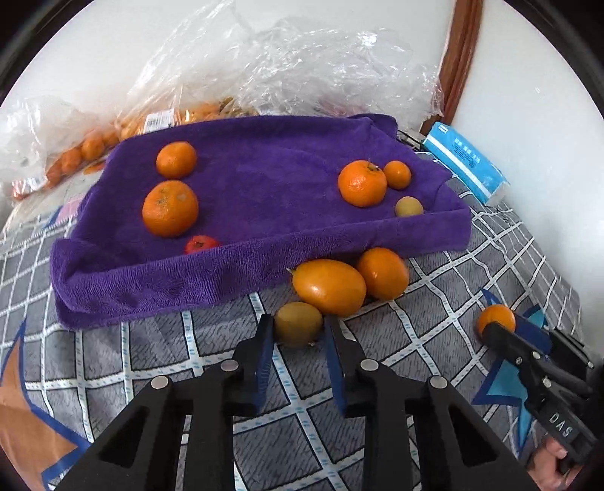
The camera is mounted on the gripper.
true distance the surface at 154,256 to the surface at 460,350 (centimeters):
22.1
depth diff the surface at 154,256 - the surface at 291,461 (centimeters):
5.4
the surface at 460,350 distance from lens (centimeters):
12.7
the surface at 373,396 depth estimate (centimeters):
6.5
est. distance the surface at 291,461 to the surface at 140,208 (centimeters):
20.5
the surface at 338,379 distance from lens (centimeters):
7.7
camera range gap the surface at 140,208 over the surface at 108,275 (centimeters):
7.0
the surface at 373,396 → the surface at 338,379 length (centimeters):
1.6
